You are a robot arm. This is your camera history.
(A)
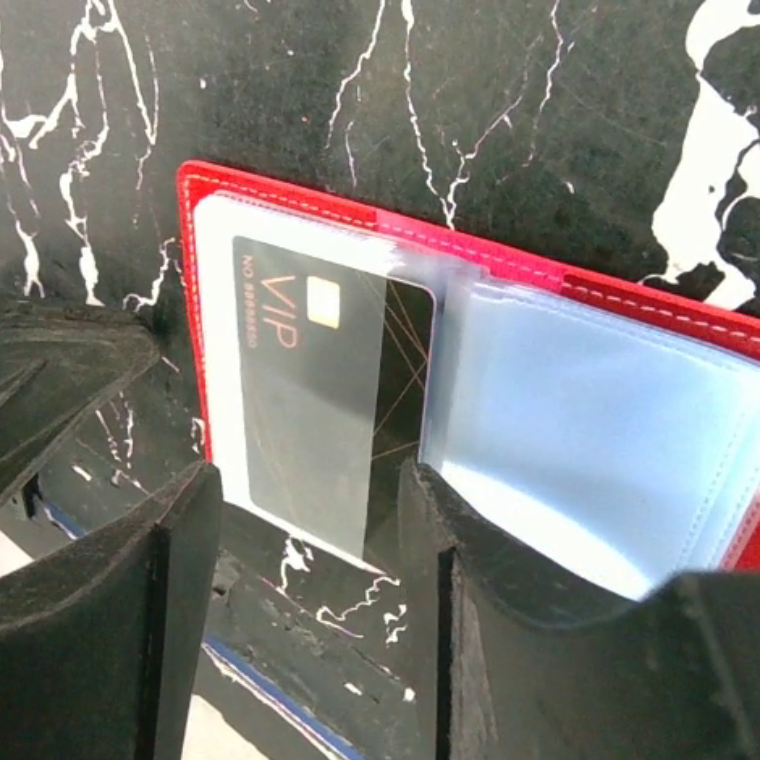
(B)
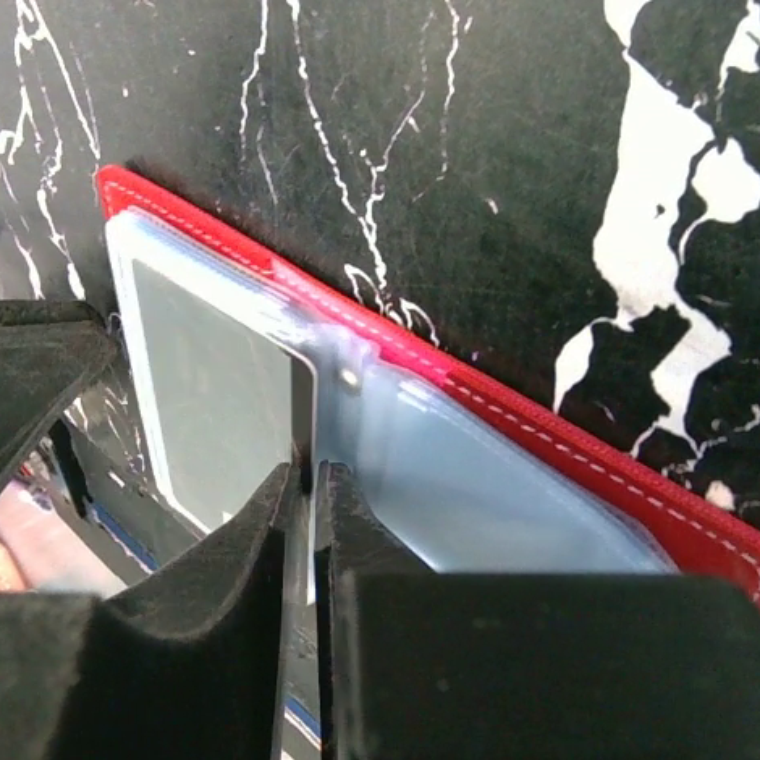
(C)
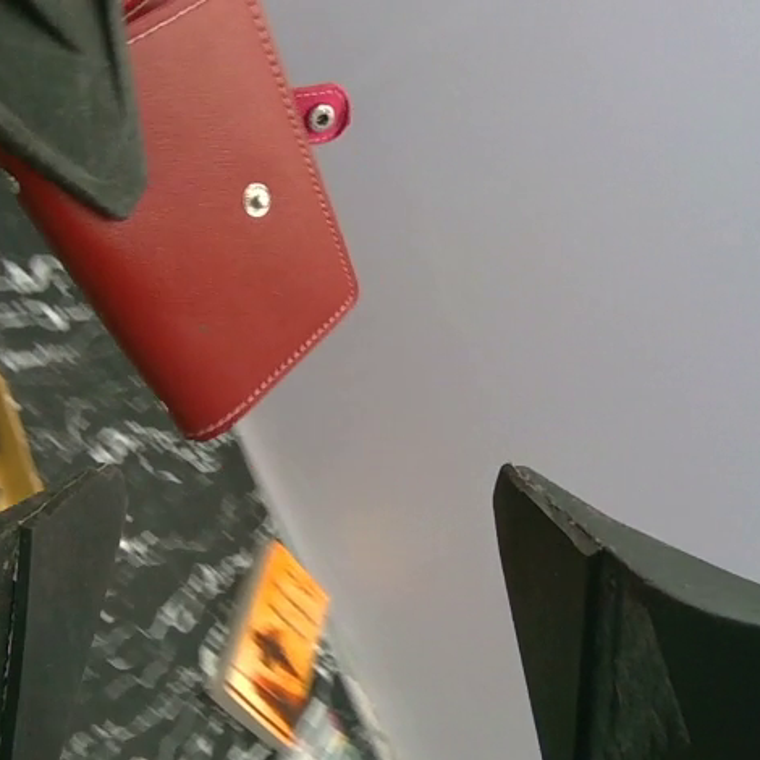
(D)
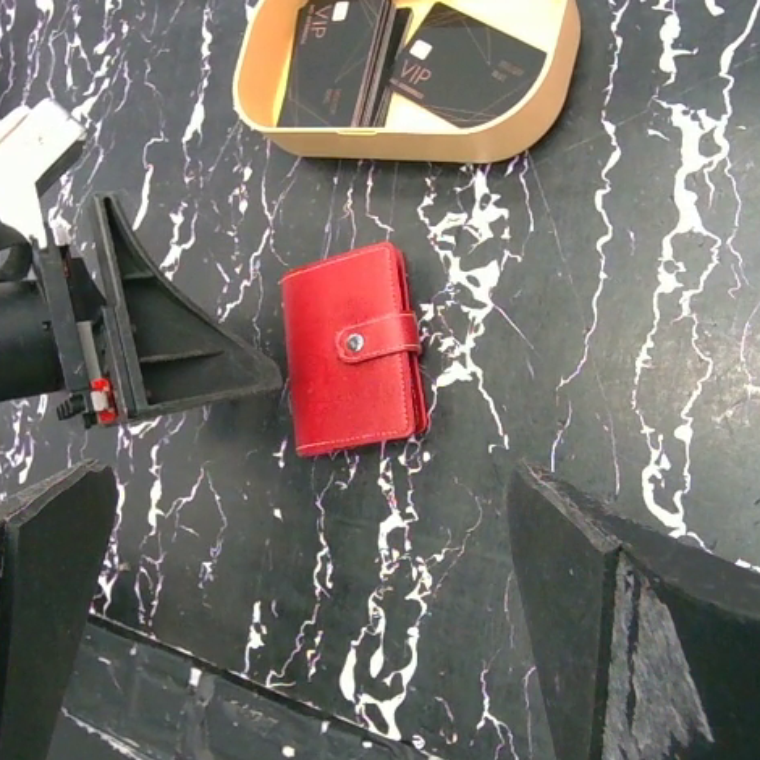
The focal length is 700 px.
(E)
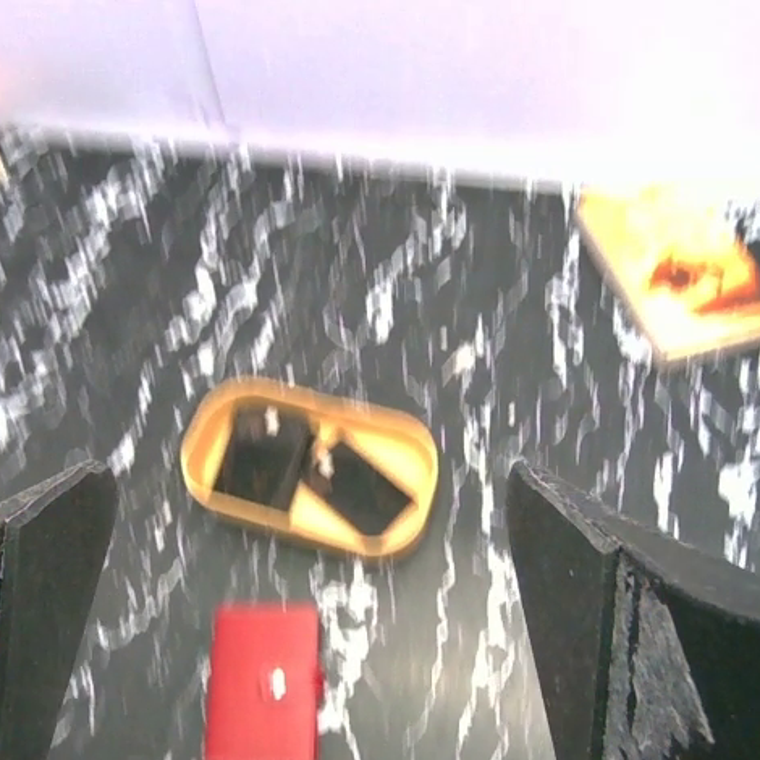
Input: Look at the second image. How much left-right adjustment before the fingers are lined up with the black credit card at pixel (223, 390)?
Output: Compared with the fingertips, the black credit card at pixel (223, 390) sits off to the side by 19 millimeters to the left.
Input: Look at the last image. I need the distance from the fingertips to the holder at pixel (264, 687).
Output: From the fingertips, the distance to the holder at pixel (264, 687) comes to 366 millimeters.
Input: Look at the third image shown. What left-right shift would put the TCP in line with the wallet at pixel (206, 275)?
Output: Compared with the fingertips, the wallet at pixel (206, 275) sits off to the side by 26 millimeters to the left.
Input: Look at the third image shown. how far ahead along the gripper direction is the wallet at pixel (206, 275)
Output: Along where the gripper points, the separation between its tips and the wallet at pixel (206, 275) is 56 millimeters.
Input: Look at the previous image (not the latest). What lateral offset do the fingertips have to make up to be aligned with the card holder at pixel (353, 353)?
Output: Measured left/right from the fingertips, the card holder at pixel (353, 353) sits 16 millimeters to the right.
